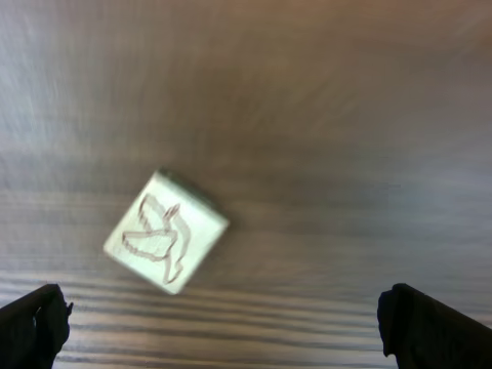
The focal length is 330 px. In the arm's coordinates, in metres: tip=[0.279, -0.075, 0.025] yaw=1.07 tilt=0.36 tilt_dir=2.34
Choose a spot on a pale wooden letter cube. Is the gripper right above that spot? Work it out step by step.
Pale wooden letter cube: at (164, 236)
Going straight down, the gripper lands at: (214, 257)
Offset right in the picture ~ -0.018 m
Offset up in the picture ~ 0.018 m
Picture right, in the arm's axes = (cos(yaw), sin(yaw)) = (cos(1.07), sin(1.07)) = (0.480, 0.877)
Picture up, in the arm's axes = (-sin(yaw), cos(yaw)) = (-0.877, 0.480)
Move = offset right * picture right + offset up * picture up = -0.018 * (0.480, 0.877) + 0.018 * (-0.877, 0.480) = (-0.024, -0.007) m
Goal = tip + move = (0.279, -0.075) + (-0.024, -0.007) = (0.255, -0.082) m
Length of the move = sqrt((-0.024)**2 + (-0.007)**2) = 0.025 m
Lined up (within 0.02 m)? 0.025 >= 0.02, so no
